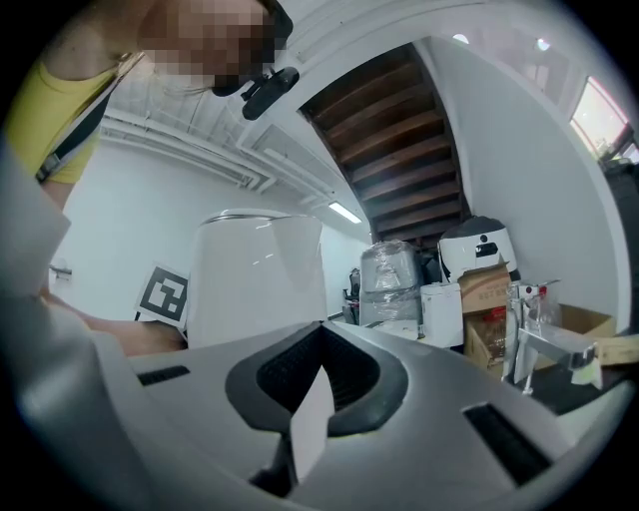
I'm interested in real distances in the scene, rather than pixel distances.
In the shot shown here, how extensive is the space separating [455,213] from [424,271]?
0.862m

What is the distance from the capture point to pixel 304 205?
3.030 metres

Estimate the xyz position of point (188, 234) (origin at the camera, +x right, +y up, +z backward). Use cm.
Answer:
(-159.8, 21.2, -147.9)

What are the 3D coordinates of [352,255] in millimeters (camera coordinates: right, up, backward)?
(965, -131, -4464)

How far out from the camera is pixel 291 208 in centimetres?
282.9

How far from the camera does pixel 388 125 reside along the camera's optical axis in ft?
3.961

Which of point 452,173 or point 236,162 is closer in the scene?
point 452,173

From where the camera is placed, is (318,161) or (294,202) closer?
(318,161)

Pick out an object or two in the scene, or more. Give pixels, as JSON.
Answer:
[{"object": "kettle", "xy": [259, 278]}]

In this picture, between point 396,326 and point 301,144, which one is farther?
point 301,144

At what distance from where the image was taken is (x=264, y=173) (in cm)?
187.6

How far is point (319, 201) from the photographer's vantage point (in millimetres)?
2905

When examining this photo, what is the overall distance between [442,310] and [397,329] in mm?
273

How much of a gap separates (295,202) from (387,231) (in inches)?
72.64

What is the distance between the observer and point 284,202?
8.899 feet

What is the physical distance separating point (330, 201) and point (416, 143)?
1819 millimetres

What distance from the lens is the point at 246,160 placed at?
1.658 meters

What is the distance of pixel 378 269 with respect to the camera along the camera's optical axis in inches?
49.86
